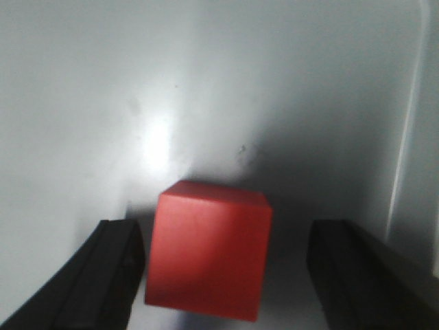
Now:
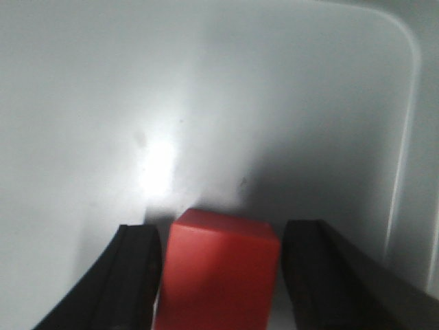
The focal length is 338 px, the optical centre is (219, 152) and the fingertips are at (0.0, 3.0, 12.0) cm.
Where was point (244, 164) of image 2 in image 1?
[243, 131]
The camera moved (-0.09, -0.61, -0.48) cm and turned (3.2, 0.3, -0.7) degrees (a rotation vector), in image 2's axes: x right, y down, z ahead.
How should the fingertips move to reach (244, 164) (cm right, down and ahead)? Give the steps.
In image 1: (243, 131)
Lens distortion: small
With the camera's turn undone = (243, 131) rotated by (-3.2, -0.3, 0.7) degrees = (241, 150)
Shift in y = 150 - 164 = -14 px
Pixels from centre = 150 - 152 = -2 px
Depth = (focal length * move down - pixels from centre * move ahead) / shift = (338 * (-0.61) - (-2) * (-0.48)) / (-14) = (-206.18 - 0.96) / (-14) = -207.14 / (-14) = 14.8 cm
Right of the camera = (x - centre x) * depth / focal length = (244 - 219) * 14.8 / 338 = 1.1 cm
Down from the camera = (y - centre y) * depth / focal length = (164 - 152) * 14.8 / 338 = 0.5 cm
Offset = (right, down, depth) - fingertips = (1.1, 0.5, 14.8) - (0.0, 3.0, 12.0) = (1.1, -2.5, 2.8) cm
Would the fingertips close on that exact spot? no
